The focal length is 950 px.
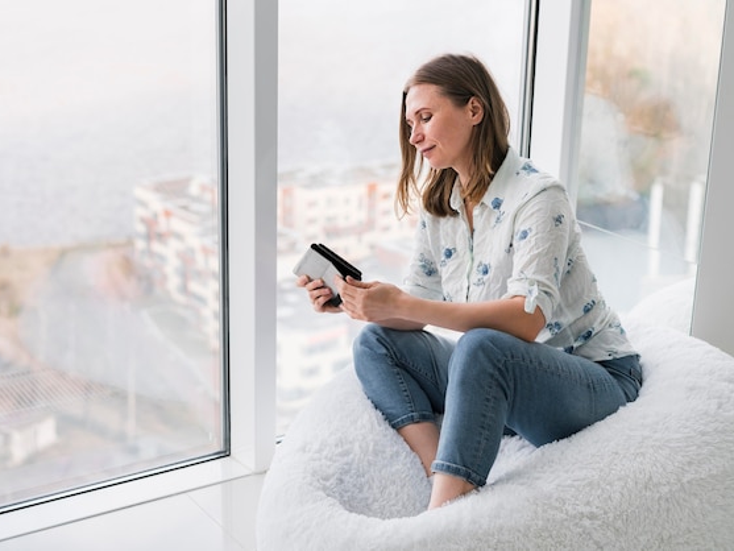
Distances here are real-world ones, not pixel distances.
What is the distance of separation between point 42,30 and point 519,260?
3.34 feet

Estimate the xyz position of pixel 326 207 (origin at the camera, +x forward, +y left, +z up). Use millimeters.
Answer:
(2331, 100, 166)

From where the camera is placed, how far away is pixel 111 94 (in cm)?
194

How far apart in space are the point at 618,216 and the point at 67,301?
4.42 ft

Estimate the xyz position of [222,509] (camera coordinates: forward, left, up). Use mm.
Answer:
(2007, 306, -494)

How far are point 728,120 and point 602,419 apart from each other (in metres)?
0.73

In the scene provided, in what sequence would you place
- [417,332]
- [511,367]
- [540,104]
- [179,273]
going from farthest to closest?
[540,104] → [179,273] → [417,332] → [511,367]

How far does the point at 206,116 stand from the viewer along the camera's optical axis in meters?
2.08

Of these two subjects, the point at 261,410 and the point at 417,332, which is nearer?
the point at 417,332

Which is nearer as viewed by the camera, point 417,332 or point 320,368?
point 417,332

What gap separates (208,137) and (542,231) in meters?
0.84

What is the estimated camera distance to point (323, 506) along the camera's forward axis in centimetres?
149

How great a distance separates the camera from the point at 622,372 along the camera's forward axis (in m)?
1.73

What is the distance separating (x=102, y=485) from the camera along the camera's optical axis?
2079 mm

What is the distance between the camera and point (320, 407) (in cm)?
176

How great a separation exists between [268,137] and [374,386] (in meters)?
0.61

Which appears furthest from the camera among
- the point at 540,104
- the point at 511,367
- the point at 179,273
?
the point at 540,104

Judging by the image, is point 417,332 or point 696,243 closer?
point 417,332

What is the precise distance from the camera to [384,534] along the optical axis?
1.39 m

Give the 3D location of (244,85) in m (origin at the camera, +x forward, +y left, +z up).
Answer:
(2.00, 0.26, 0.40)

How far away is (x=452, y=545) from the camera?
1.38 metres

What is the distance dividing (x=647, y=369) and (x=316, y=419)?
629 mm

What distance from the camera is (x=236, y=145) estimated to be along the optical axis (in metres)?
2.06
